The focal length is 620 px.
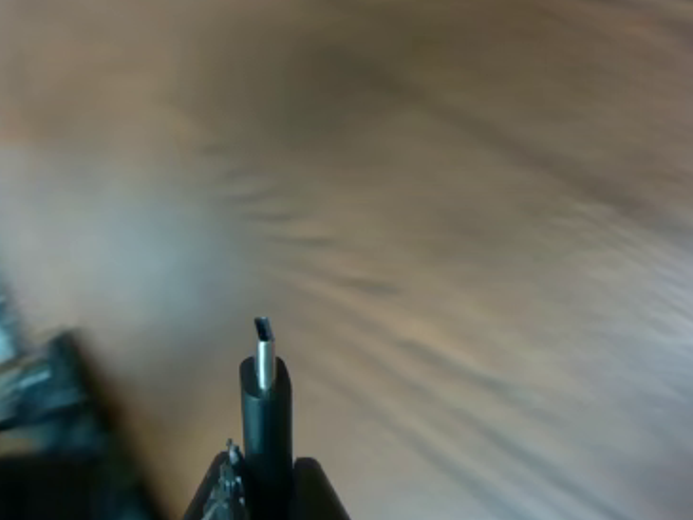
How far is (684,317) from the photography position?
233mm

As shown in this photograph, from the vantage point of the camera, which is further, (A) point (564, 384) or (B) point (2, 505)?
(B) point (2, 505)

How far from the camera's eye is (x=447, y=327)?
290 mm

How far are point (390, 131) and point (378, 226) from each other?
0.051 meters

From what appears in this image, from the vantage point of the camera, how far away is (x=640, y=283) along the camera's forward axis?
244 mm

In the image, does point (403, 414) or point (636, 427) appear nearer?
point (636, 427)

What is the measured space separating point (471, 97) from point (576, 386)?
0.140 meters

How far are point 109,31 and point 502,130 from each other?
426 mm

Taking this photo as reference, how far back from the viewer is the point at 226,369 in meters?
0.377

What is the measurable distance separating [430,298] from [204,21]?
294mm

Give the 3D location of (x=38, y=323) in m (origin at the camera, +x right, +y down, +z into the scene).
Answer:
(-0.286, 0.059, 0.546)

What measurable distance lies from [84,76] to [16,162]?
15.0 centimetres

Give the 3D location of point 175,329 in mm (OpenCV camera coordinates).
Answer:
(-118, 48, 416)

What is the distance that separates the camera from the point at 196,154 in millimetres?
436

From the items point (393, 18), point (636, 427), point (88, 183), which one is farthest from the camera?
point (88, 183)

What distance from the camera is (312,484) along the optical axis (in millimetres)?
80

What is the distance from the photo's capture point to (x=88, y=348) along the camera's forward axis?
48.5 cm

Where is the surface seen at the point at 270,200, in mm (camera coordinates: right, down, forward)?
(-48, -37, 379)

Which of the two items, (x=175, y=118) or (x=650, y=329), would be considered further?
(x=175, y=118)

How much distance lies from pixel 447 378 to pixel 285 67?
222 mm

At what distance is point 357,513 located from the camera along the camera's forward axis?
0.302 metres

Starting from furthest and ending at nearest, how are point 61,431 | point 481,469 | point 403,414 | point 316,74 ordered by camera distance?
point 61,431
point 316,74
point 403,414
point 481,469

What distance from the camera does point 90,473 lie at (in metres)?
0.363
